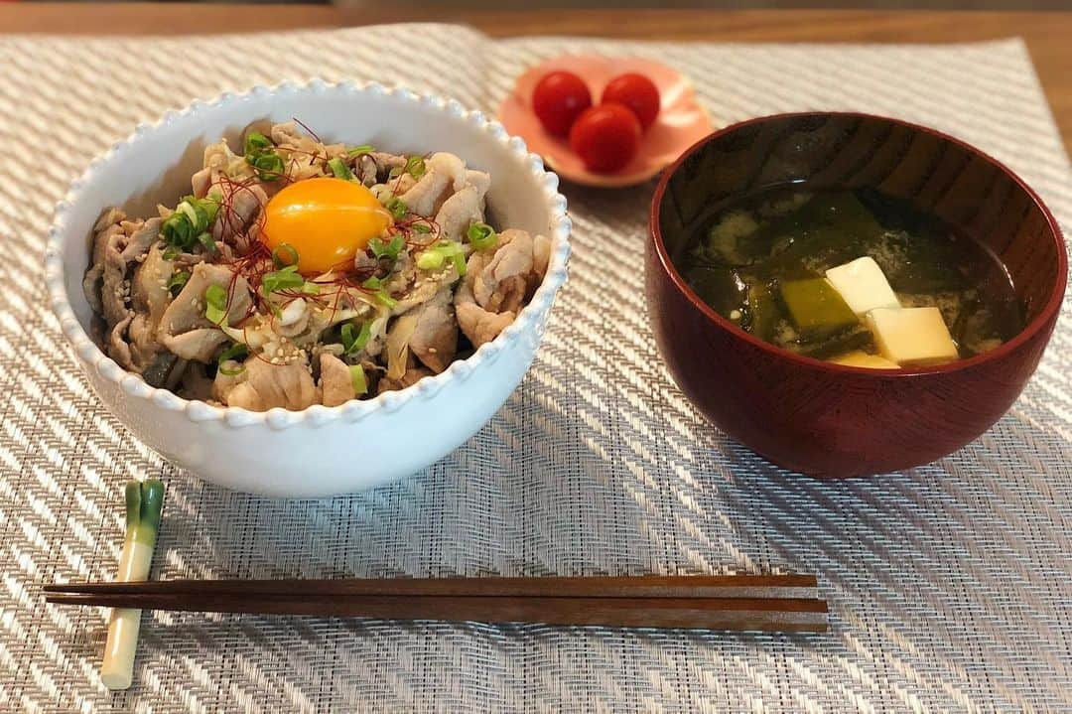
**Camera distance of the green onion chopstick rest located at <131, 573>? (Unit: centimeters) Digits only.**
42.5

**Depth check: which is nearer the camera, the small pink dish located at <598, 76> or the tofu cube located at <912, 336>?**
tofu cube

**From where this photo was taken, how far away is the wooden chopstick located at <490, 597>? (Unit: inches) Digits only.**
16.4

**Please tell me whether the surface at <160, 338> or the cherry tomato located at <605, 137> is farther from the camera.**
cherry tomato located at <605, 137>

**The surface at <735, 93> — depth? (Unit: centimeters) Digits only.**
63.3

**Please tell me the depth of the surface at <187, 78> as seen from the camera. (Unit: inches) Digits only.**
24.7

